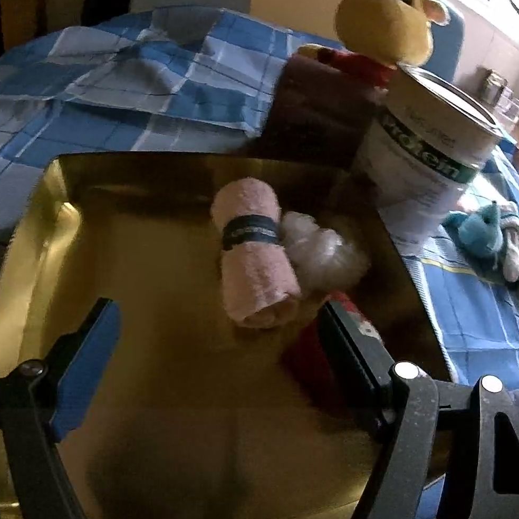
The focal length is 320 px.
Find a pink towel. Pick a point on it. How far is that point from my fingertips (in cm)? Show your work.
Where the fingertips would meet: pixel (216, 299), depth ≈ 13.1 cm
Pink towel: pixel (260, 286), depth ≈ 19.7 cm
Ahead = object depth - fingertip depth = 19.7 - 13.1 = 6.6 cm
Right of the fingertips ≈ 2.7 cm
Down from the fingertips ≈ 0.9 cm
Straight-line distance = sqrt(ahead^2 + right^2 + down^2) = sqrt(6.6^2 + 2.7^2 + 0.9^2) = 7.2 cm
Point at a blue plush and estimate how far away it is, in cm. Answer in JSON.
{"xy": [477, 231], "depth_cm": 30.4}
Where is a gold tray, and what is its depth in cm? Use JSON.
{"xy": [198, 433], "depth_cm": 16.4}
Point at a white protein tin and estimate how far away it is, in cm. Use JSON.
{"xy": [430, 138], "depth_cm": 22.0}
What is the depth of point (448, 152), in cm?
21.4
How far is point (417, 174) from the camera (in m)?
0.241
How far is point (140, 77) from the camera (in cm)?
48.2
